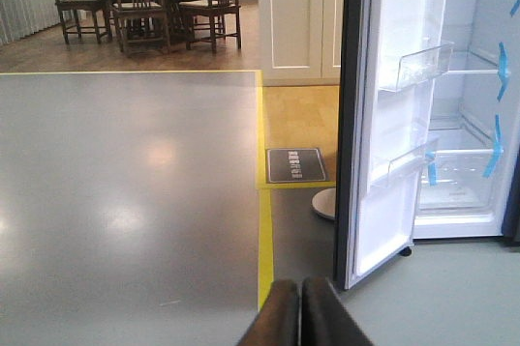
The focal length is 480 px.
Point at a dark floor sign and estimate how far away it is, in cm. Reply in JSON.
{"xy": [289, 165], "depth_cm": 244.9}
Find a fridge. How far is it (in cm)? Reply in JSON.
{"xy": [436, 178], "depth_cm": 172.2}
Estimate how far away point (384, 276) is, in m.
1.624
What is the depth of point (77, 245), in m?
1.822
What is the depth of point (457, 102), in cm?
201.6
